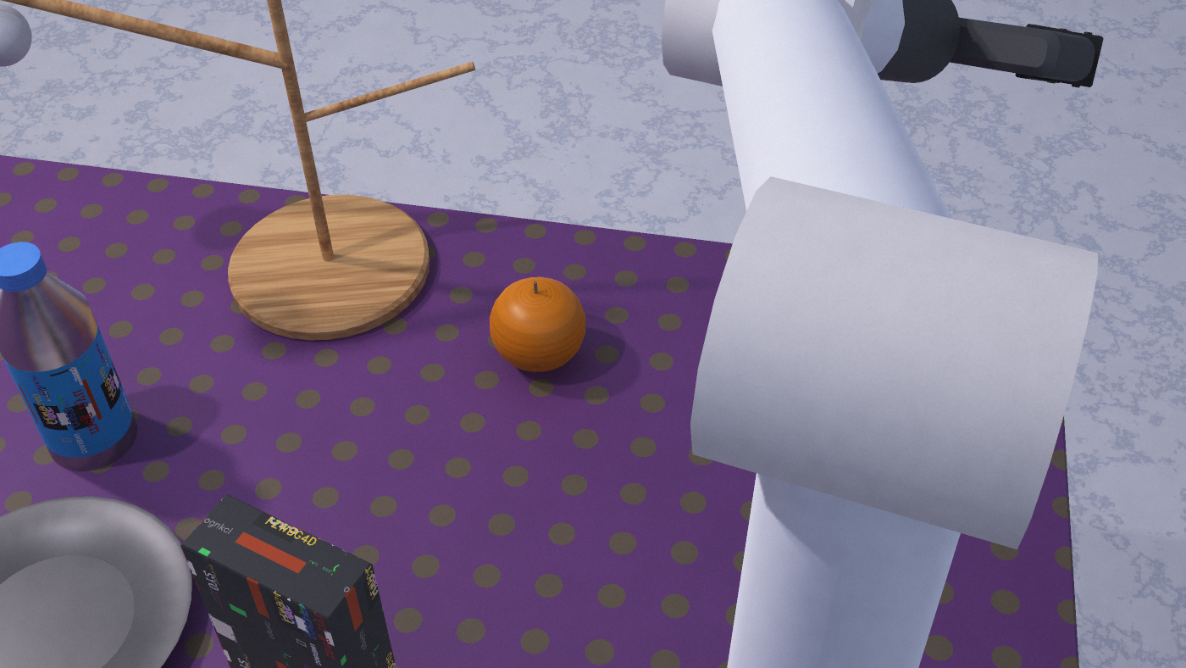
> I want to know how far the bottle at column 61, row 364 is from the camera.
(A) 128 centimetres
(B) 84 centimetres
(B)
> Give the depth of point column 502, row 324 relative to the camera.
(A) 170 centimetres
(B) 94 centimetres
(B)
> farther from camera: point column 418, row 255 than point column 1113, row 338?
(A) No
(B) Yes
(A)
